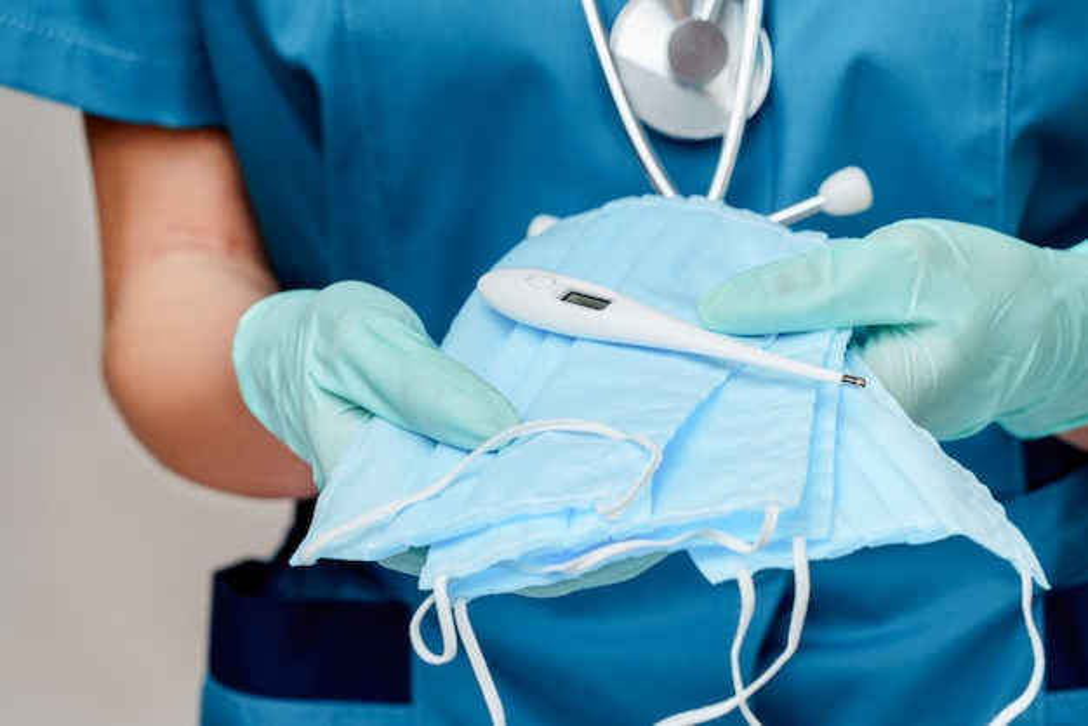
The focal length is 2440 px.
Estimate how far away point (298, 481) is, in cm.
95.1
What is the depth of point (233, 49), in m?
0.92
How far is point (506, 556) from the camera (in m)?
0.69
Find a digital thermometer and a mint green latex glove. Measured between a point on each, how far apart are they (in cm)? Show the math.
Digital thermometer: pixel (623, 320), depth ~ 74.5 cm
Mint green latex glove: pixel (355, 372), depth ~ 77.7 cm
Difference in the image plane ~ 8.6 cm
Depth difference = 77.7 - 74.5 = 3.2 cm
Straight-line distance = sqrt(difference in the image plane**2 + depth difference**2) = sqrt(8.6**2 + 3.2**2) = 9.2 cm
